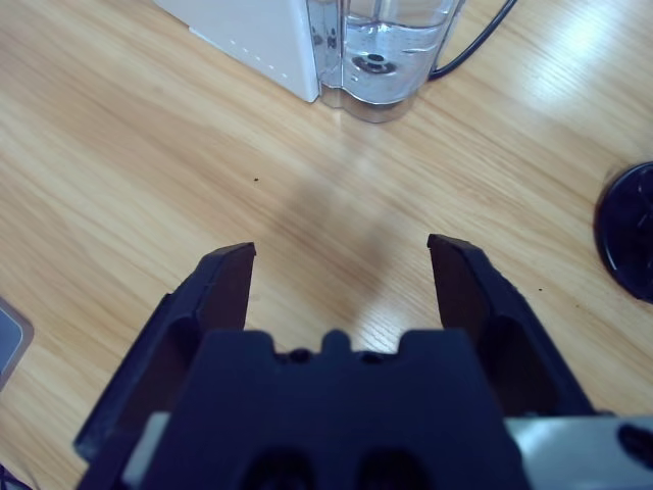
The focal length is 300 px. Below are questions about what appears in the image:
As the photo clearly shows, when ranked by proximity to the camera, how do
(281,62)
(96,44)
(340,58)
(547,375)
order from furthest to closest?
(96,44) → (281,62) → (340,58) → (547,375)

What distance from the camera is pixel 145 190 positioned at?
0.785 ft

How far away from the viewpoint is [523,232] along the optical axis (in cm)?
22.8

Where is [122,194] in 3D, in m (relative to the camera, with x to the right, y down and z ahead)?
(-0.168, -0.052, 0.240)

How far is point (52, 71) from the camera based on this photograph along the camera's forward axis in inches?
9.87

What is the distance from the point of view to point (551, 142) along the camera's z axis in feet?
0.763

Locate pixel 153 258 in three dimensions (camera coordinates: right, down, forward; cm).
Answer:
(-14.1, -0.1, 23.5)

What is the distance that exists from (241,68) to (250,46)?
0.117 feet

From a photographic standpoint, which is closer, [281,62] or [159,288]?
[281,62]

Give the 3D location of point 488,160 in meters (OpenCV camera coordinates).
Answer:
(0.118, -0.076, 0.233)

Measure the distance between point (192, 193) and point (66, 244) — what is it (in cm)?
10.9

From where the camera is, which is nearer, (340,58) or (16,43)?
(340,58)

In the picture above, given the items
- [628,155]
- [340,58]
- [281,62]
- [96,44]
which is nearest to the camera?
[340,58]

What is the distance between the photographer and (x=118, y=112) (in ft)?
0.805

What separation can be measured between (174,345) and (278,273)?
160mm

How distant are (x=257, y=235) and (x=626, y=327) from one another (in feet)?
0.936

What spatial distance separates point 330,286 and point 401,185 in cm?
9.5

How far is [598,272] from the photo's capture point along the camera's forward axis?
224 millimetres

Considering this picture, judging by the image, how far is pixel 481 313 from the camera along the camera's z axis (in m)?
0.079

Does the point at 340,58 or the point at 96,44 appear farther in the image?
the point at 96,44

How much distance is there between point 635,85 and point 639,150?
0.056 meters

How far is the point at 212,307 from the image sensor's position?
8.1 cm

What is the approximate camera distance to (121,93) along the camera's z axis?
0.810 ft
